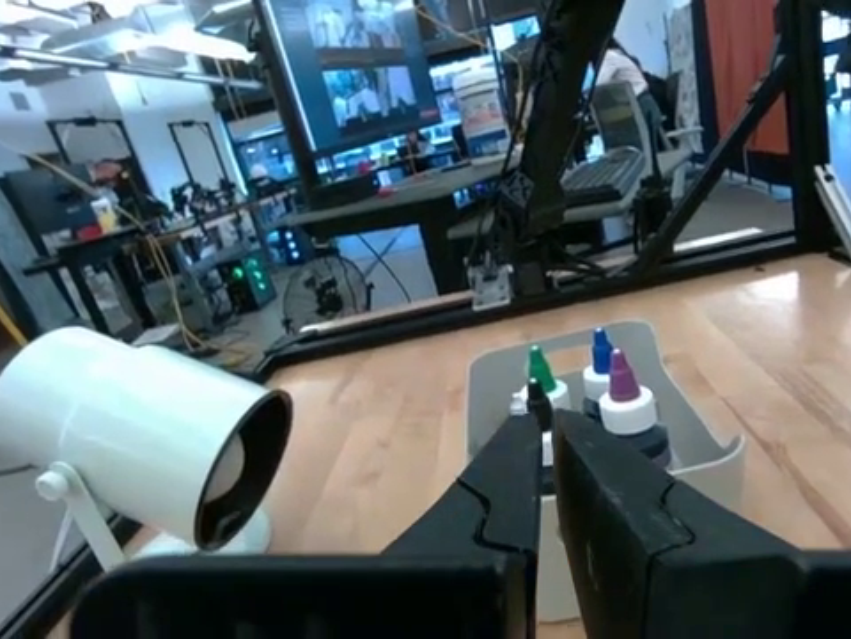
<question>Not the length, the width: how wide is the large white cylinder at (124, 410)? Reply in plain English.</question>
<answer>9.7 centimeters, roughly.</answer>
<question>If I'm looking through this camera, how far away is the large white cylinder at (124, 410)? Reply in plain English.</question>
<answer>The camera is 34.1 centimeters from the large white cylinder at (124, 410).</answer>
